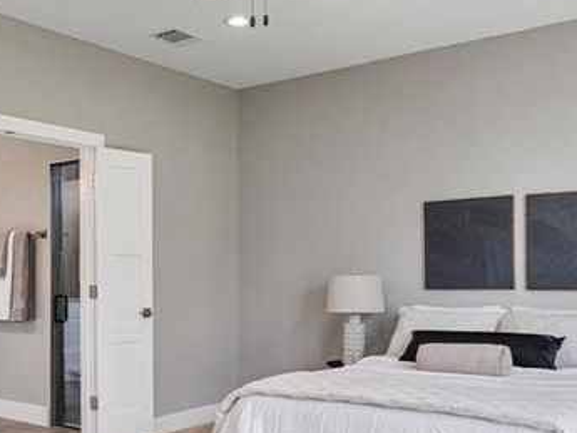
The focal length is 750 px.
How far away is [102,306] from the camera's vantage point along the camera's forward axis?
5041 millimetres

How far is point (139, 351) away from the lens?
17.4ft

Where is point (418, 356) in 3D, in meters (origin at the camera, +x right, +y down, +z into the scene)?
(0.73, 0.80, 4.27)

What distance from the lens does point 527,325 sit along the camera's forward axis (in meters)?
4.57

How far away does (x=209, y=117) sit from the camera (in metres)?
6.19

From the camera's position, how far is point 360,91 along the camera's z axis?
5766mm

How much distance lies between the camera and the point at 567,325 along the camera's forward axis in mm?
4428

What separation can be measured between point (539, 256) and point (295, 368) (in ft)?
6.87

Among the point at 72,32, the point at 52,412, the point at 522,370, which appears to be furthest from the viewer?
the point at 52,412

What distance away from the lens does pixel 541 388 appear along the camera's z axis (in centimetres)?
353

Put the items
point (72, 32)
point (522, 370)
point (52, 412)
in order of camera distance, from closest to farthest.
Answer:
point (522, 370), point (72, 32), point (52, 412)

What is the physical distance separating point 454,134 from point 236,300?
2.27m

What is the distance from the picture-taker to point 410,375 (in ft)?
13.0

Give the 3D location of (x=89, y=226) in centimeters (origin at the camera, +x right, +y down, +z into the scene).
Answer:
(-136, 8, 508)

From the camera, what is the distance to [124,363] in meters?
5.19

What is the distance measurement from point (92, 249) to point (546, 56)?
3211mm

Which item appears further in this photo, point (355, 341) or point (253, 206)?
point (253, 206)

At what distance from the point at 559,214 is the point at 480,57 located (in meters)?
1.19

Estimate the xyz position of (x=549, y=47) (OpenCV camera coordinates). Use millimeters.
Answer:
(1639, -1056, 4951)

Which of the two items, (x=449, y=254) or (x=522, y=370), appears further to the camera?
(x=449, y=254)

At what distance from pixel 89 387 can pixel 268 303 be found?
67.3 inches

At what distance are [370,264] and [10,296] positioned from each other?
2.91 meters
